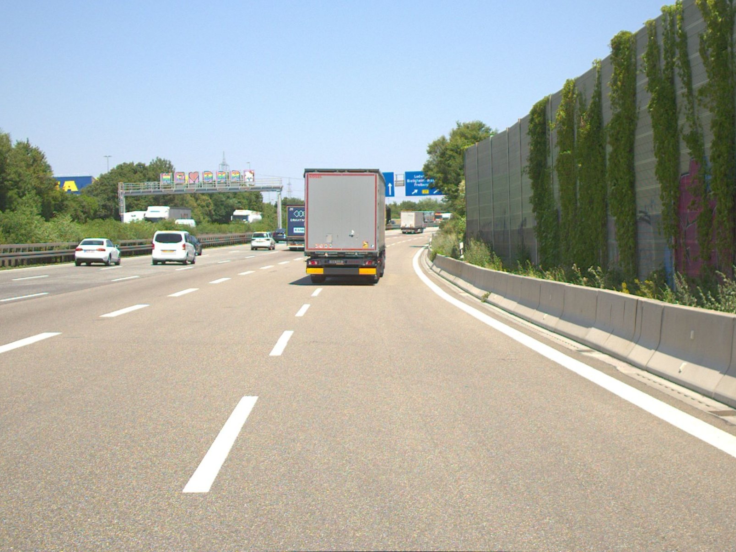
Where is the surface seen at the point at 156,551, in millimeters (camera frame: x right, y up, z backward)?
(-1065, -1376, -7950)

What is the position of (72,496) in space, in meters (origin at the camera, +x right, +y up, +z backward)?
(-1.81, -1.34, -9.69)

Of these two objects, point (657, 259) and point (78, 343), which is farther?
point (657, 259)

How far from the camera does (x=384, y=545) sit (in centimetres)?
799

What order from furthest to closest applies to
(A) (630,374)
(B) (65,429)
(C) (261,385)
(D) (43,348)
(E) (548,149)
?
(E) (548,149), (D) (43,348), (A) (630,374), (C) (261,385), (B) (65,429)

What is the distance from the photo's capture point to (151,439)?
12.5m

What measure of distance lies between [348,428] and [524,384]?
4.34 meters

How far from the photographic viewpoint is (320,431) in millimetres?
12933

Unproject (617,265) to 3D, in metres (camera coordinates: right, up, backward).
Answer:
(5.52, 0.23, -34.92)

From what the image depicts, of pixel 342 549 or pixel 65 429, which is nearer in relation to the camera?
pixel 342 549

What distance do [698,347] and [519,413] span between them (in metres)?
3.96

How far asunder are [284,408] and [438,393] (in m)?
2.09

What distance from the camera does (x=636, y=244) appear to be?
1239 inches

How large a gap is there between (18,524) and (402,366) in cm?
1152

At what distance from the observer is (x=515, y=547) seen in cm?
805

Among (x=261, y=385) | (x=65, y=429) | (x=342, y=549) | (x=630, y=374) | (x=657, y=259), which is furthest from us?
(x=657, y=259)

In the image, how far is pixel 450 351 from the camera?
22.7 meters

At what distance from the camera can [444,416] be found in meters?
14.0

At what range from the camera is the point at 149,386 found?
16913mm

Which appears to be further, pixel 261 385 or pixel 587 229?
pixel 587 229

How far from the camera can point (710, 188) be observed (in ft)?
83.0

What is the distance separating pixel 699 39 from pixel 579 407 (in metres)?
12.8

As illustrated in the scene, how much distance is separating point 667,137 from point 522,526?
2150 centimetres
